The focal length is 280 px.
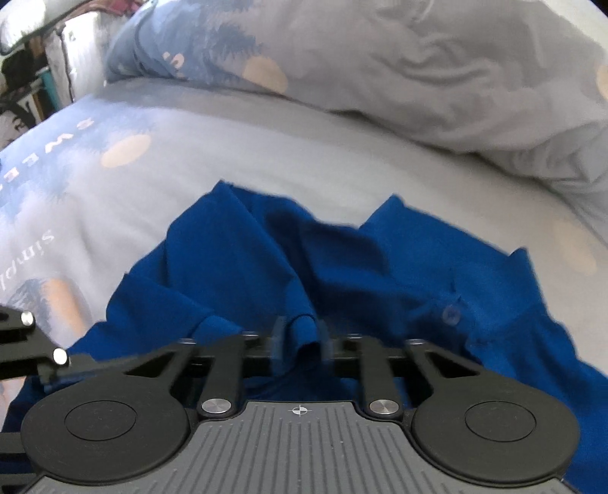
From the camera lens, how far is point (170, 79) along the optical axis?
51.5 centimetres

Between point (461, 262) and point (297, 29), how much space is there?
0.365 metres

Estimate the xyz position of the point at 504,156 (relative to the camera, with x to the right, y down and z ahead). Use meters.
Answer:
(0.280, -0.136, 0.303)

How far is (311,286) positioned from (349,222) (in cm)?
10.1

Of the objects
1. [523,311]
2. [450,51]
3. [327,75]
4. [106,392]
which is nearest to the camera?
[106,392]

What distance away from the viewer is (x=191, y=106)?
400 mm

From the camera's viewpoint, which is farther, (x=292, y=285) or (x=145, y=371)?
(x=292, y=285)

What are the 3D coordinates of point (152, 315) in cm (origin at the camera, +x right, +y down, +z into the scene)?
(-7.2, 2.9, 12.7)

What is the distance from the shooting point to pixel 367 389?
2.53 inches

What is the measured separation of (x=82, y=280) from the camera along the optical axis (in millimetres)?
182

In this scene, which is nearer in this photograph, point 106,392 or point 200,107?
point 106,392

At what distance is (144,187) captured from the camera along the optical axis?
0.259 meters

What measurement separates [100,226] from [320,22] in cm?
36.7

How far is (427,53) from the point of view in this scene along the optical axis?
0.268m

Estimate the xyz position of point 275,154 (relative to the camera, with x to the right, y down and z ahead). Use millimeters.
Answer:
(-26, -110, 300)

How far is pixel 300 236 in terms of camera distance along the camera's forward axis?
0.584 feet

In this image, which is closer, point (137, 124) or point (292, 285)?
point (292, 285)

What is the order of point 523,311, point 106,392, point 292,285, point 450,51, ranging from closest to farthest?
point 106,392
point 292,285
point 523,311
point 450,51

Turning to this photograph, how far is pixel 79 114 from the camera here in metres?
0.441

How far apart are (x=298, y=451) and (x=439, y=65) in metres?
0.397

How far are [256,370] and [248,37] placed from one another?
46.1 cm

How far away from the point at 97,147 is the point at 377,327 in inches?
16.98

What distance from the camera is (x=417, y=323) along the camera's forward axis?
0.448 feet
